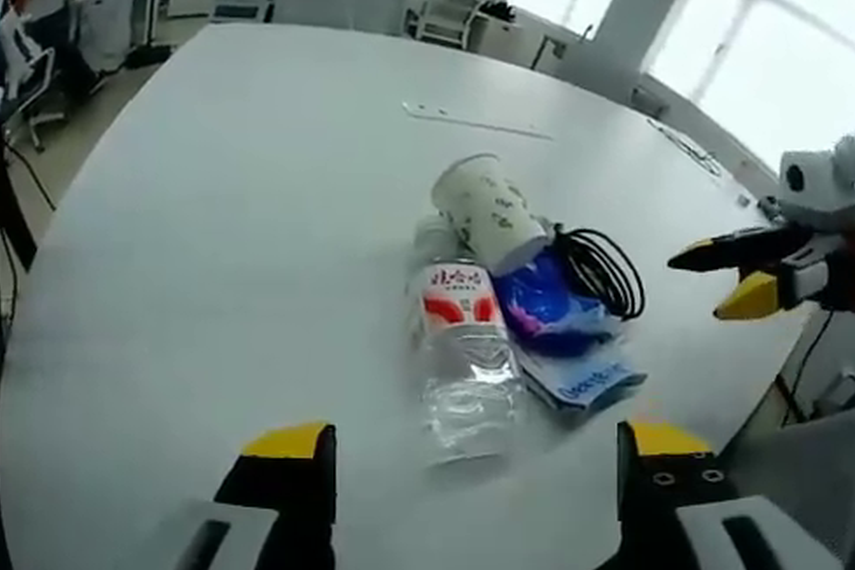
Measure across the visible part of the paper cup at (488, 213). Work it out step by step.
Real size ≈ 6.0 cm
Endpoints: (457, 237), (521, 190)
Size in pixels = sqrt((521 - 457)^2 + (237 - 190)^2) = 79 px
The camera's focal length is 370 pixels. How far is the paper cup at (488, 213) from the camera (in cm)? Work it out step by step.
Distance = focal length * real size / size in pixels = 370 * 6.0 / 79 = 28.1 cm
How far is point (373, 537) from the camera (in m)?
0.148
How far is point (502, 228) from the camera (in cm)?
26.0
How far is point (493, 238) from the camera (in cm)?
26.0
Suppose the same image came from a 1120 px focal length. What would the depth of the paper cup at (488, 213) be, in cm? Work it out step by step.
Distance = focal length * real size / size in pixels = 1120 * 6.0 / 79 = 85.1 cm
